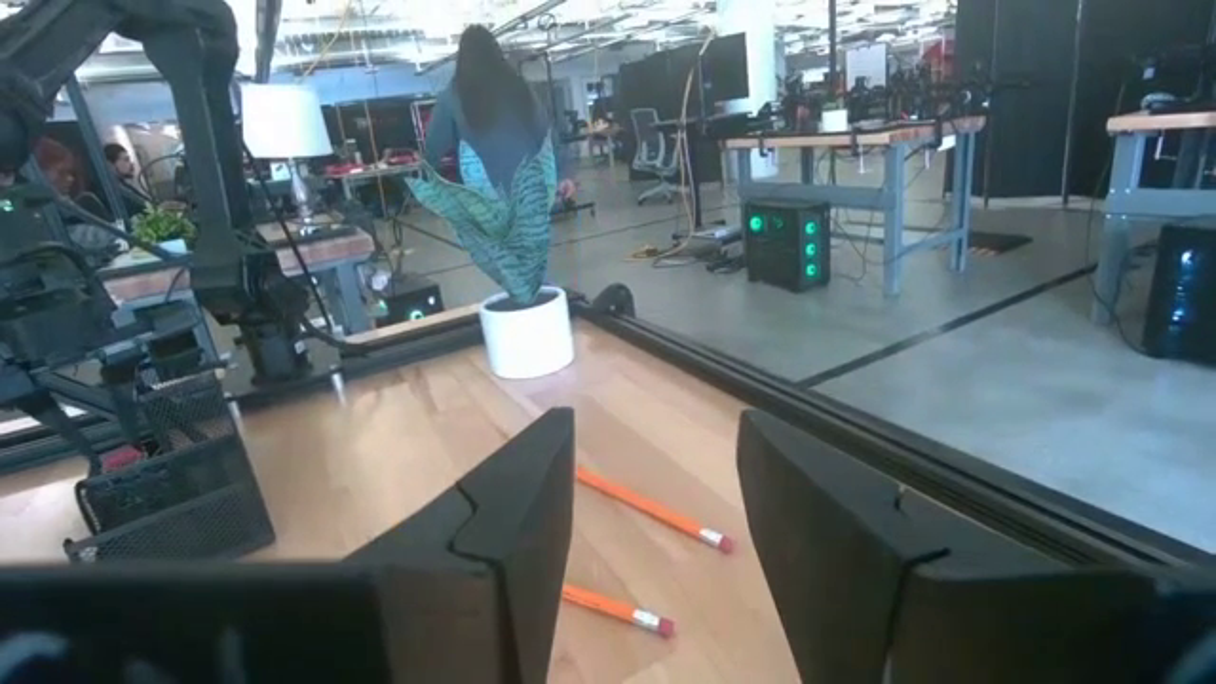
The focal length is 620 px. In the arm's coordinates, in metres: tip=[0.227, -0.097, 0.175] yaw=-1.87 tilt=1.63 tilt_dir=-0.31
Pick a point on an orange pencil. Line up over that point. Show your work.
Orange pencil: at (589, 477)
Spot straight below the gripper: below the image
Gap right in the image ≈ -0.046 m
Gap up in the image ≈ 0.312 m
Image right, in the arm's axes = (cos(yaw), sin(yaw)) = (cos(-1.87), sin(-1.87)) = (-0.295, -0.956)
Image up, in the arm's axes = (-sin(yaw), cos(yaw)) = (0.956, -0.295)
Move = gap right · image right + gap up · image up = -0.046 · (-0.295, -0.956) + 0.312 · (0.956, -0.295) = (0.312, -0.048) m
Goal = tip + move = (0.227, -0.097) + (0.312, -0.048) = (0.539, -0.145) m
Distance to move = √(0.312² + (-0.048)²) = 0.316 m
Lined up before the move (within 0.02 m)? 0.316 ≥ 0.02, so no
